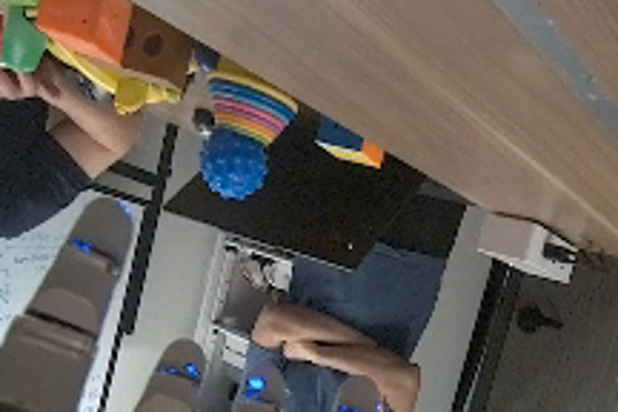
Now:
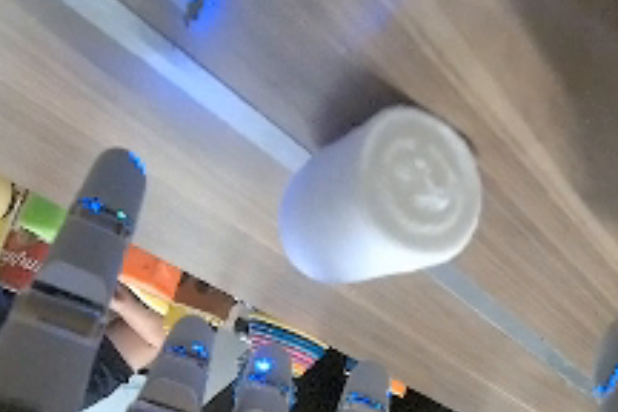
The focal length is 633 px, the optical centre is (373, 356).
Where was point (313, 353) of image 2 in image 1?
[283, 115]
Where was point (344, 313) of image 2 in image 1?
[319, 31]
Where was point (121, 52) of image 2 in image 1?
out of view
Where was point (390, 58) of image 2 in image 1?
out of view
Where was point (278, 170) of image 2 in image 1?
out of view
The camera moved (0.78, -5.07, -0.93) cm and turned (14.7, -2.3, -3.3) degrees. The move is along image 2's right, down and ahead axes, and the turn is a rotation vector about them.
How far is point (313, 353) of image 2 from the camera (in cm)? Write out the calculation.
Match in image 1: (283, 115)
Lens distortion: small, but non-square pixels can throw off triangulation
Depth by eye ≈ 61.5 cm
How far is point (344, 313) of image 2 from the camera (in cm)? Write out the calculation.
Match in image 1: (319, 31)
Lens distortion: small, but non-square pixels can throw off triangulation
Depth by eye ≈ 39.6 cm
